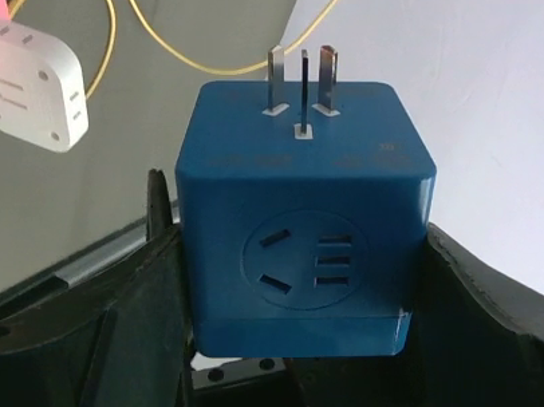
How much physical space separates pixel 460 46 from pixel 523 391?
0.700m

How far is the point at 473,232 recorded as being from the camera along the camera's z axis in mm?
766

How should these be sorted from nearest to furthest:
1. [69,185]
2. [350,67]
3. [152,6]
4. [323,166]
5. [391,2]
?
[323,166]
[152,6]
[69,185]
[391,2]
[350,67]

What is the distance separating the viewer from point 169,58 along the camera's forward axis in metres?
0.500

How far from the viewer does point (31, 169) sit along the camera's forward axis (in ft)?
1.352

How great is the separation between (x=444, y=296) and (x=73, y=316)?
7.3 centimetres

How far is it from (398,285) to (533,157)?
0.663 meters

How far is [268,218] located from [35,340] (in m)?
0.059

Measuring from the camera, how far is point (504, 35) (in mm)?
663

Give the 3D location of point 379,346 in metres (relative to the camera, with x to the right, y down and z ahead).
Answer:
(0.029, 0.038, 0.142)

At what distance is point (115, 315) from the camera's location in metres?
0.089

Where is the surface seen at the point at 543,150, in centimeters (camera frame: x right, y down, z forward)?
(37.1, -7.2, 69.2)

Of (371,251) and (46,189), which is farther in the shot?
(46,189)

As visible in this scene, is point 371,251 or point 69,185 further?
point 69,185

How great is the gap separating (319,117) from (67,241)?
1.438 feet

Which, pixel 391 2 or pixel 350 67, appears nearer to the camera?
pixel 391 2

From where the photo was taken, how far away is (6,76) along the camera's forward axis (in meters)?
0.263

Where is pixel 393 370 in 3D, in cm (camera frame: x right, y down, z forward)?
(4.5, 6.2, 19.7)

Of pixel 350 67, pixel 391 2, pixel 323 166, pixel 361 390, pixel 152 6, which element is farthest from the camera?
pixel 350 67

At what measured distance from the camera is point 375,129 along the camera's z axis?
13.1 cm

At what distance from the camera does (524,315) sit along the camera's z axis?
3.18 inches

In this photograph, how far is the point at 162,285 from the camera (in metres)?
0.116

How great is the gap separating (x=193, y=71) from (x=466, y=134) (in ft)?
1.312
